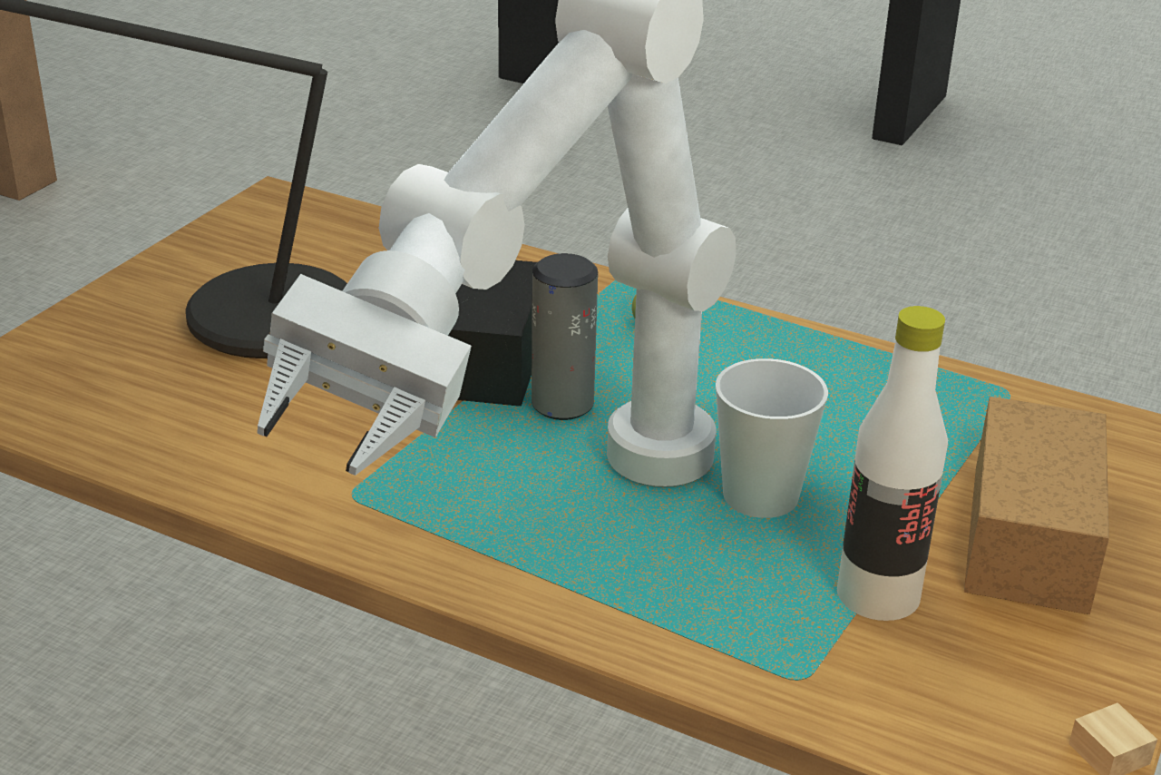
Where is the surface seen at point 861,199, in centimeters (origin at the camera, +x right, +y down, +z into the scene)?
(65.7, -44.1, 375.0)

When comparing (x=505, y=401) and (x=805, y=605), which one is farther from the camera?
(x=505, y=401)

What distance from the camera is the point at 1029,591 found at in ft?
3.774

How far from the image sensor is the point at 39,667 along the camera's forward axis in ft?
7.728

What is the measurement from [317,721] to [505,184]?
1.410m

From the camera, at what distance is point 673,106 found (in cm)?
107.8

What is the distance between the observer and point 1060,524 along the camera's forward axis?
1.121 metres

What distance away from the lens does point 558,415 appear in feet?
4.386

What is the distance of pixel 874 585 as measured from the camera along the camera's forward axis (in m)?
1.123

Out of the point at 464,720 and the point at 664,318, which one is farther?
the point at 464,720

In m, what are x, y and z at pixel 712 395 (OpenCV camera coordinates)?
(0.114, 0.007, 1.382)

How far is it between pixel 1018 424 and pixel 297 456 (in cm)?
56.9

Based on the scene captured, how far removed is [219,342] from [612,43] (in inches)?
21.60

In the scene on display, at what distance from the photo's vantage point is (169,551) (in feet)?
8.500

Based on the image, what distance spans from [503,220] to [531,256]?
0.535m

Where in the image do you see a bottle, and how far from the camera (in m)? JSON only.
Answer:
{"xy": [896, 478], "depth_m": 1.072}

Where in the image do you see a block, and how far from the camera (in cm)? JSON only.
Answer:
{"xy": [1112, 740], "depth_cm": 101.2}

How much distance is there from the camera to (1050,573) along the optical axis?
1.138 m

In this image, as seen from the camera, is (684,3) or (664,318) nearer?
(684,3)
